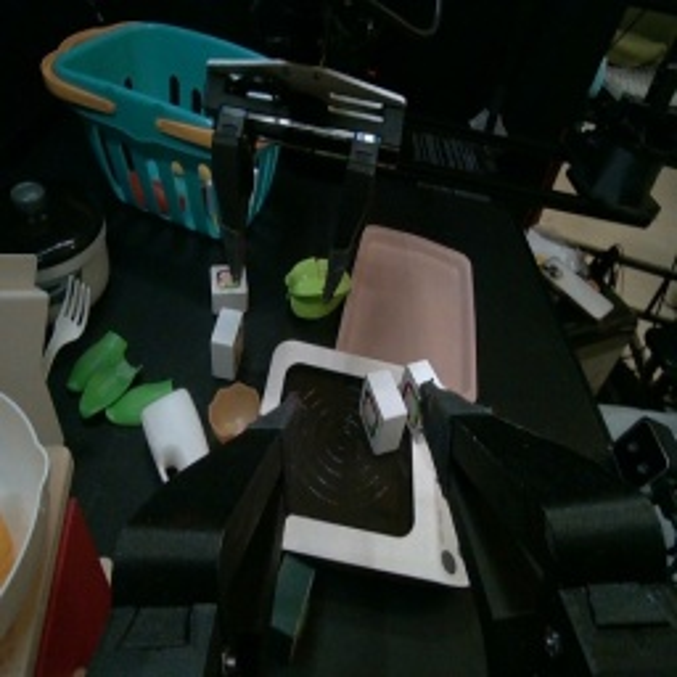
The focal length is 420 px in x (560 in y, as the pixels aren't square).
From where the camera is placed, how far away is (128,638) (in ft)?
0.227

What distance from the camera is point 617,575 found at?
70mm

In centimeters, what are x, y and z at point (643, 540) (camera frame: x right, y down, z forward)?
(5.2, 2.5, 7.0)

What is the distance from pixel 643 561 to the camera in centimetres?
7.0

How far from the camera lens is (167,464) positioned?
316 millimetres

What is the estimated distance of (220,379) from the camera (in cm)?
39.4

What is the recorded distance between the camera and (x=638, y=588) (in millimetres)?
70

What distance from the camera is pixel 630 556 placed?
7.0 centimetres

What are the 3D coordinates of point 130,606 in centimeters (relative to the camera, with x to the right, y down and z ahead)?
(-3.5, 3.4, 6.9)

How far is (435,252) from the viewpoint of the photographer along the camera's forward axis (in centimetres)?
56.6

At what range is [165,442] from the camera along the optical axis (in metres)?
0.316

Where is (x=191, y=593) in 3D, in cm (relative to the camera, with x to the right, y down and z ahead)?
(-2.5, 3.2, 7.0)
